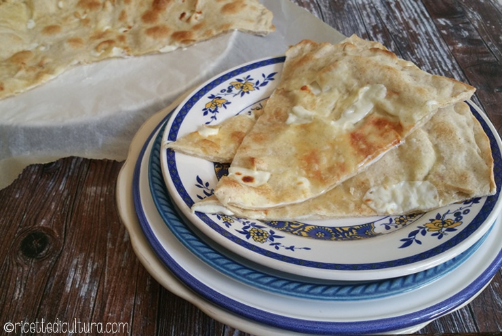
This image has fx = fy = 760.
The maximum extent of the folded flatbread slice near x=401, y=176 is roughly 17 cm.
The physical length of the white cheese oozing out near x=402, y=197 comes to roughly 4 cm.
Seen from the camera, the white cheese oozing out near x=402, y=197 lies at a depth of 43 cm.
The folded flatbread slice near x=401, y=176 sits 44 cm from the camera.
